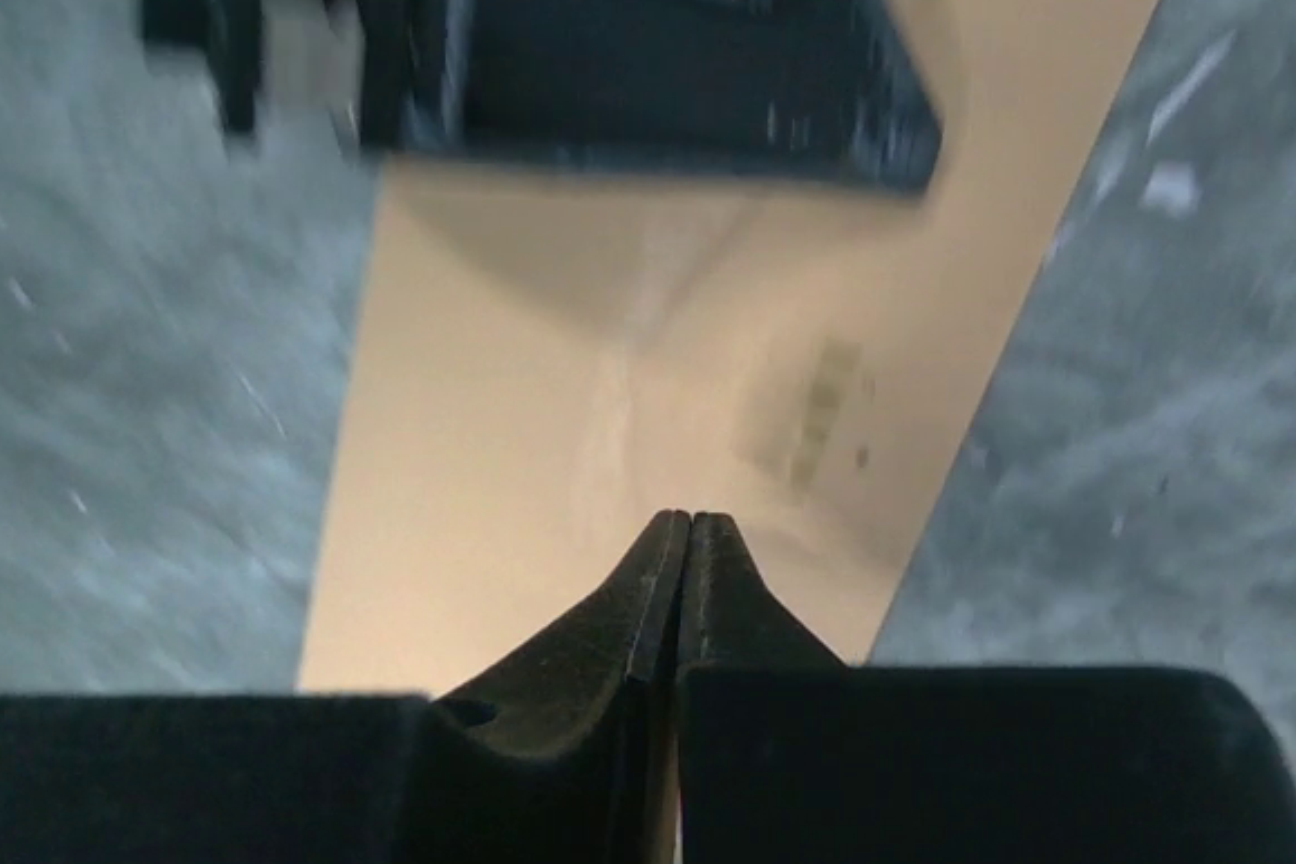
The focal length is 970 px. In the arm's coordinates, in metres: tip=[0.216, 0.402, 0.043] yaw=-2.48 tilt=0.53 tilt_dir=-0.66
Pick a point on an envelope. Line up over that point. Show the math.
Envelope: pixel (652, 345)
Where the gripper would land: (725, 453)
Gap right in the picture ~ -0.013 m
Gap up in the picture ~ 0.020 m
Picture right, in the arm's axes = (cos(yaw), sin(yaw)) = (cos(-2.48), sin(-2.48)) = (-0.789, -0.614)
Picture up, in the arm's axes = (-sin(yaw), cos(yaw)) = (0.614, -0.789)
Move = gap right * picture right + gap up * picture up = -0.013 * (-0.789, -0.614) + 0.020 * (0.614, -0.789) = (0.023, -0.008) m
Goal = tip + move = (0.216, 0.402) + (0.023, -0.008) = (0.239, 0.394) m
Distance to move = sqrt(0.023**2 + (-0.008)**2) = 0.024 m
Lined up before moving (within 0.02 m)? 0.024 >= 0.02, so no
